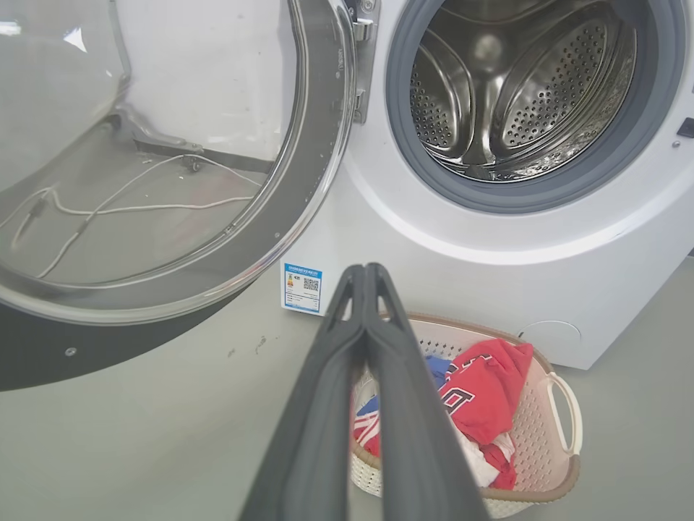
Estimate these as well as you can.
[INFO] pixel (x=588, y=465) depth estimate (meters): 0.527
[INFO] pixel (x=497, y=414) depth (meters): 0.453
[INFO] measured depth of pixel (x=285, y=209) (meters): 0.340
[INFO] pixel (x=628, y=355) z-depth (meters): 0.707
[INFO] pixel (x=627, y=169) camera depth (meters): 0.422
[INFO] distance pixel (x=285, y=209) to pixel (x=588, y=465) (meters): 0.608
[INFO] pixel (x=390, y=32) camera distance (meters): 0.396
